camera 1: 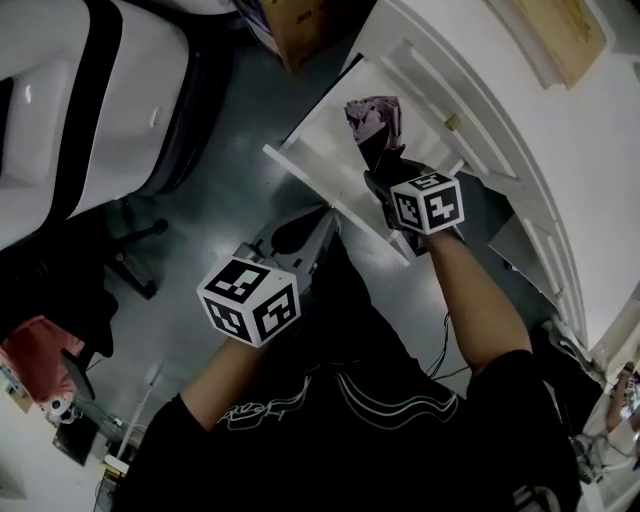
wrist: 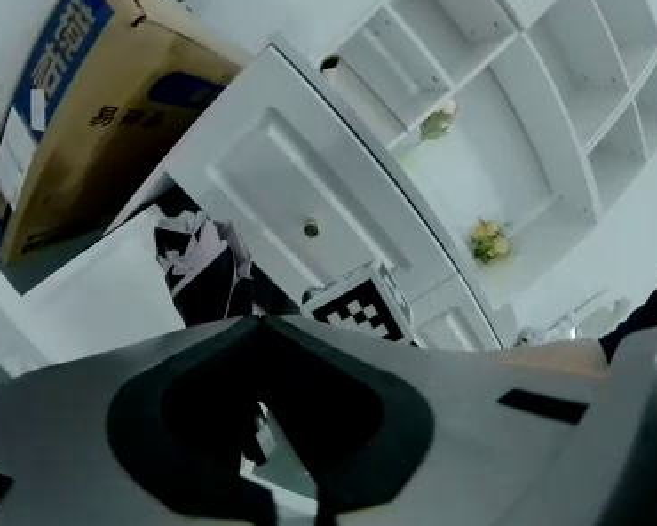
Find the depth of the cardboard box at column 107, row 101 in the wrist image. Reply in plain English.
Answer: It's about 23.8 centimeters away.
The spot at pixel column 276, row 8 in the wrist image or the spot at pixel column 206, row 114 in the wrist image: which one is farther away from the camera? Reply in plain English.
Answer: It's the spot at pixel column 276, row 8 in the wrist image.
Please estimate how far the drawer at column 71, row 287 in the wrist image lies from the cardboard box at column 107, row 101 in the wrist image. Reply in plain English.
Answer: Roughly 26.2 centimeters.
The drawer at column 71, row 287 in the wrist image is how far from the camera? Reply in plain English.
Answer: That's 24.9 centimeters.
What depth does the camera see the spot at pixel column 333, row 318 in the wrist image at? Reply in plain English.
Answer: It's about 20.7 centimeters away.
